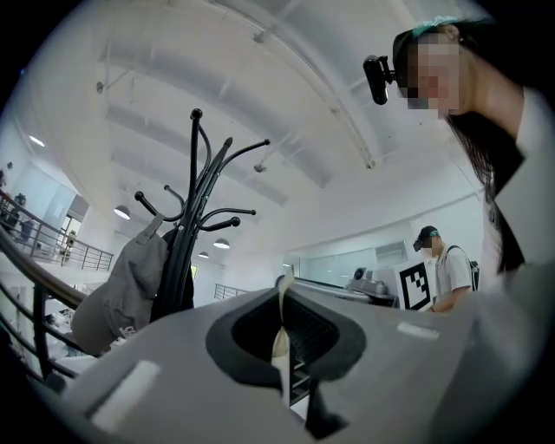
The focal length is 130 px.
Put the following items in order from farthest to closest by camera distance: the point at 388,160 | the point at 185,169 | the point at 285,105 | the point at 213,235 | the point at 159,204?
the point at 213,235 > the point at 159,204 > the point at 185,169 > the point at 388,160 > the point at 285,105

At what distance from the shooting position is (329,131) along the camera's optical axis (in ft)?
6.317

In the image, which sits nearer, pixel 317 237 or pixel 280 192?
pixel 317 237

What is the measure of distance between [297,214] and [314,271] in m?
2.629

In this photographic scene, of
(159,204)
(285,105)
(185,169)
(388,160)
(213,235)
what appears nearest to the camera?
(285,105)

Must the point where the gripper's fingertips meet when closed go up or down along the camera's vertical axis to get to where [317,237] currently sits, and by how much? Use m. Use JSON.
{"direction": "down", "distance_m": 0.268}

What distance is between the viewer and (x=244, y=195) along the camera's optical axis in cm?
359.3

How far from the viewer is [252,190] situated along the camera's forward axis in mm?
3411

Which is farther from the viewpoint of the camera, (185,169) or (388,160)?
(185,169)

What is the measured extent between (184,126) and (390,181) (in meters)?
4.090

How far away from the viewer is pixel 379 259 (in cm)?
339.8

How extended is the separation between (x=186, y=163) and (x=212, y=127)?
4.257 feet

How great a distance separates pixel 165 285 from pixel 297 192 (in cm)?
349.1

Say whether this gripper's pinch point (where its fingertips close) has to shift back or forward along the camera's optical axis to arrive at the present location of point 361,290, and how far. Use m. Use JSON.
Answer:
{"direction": "forward", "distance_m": 0.043}

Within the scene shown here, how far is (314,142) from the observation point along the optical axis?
7.132 feet

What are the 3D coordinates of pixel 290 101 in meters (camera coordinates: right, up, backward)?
(0.177, 1.862, -1.570)

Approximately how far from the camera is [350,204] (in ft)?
8.051

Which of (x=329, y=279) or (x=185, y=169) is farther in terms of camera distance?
(x=329, y=279)

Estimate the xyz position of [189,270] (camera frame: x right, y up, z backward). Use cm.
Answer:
(-21.9, -11.7, -27.6)

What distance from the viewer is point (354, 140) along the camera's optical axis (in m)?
1.810

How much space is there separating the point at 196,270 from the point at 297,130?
6.214m

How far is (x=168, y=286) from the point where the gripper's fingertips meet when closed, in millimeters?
250

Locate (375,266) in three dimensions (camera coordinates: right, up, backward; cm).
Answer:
(293.4, -132.8, -331.0)

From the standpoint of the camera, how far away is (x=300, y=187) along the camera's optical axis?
3286mm

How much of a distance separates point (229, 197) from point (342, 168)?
3.085 m

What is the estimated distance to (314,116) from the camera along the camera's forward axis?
5.723 ft

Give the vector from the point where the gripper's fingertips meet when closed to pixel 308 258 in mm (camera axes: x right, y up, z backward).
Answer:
(1192, -1408, -4994)
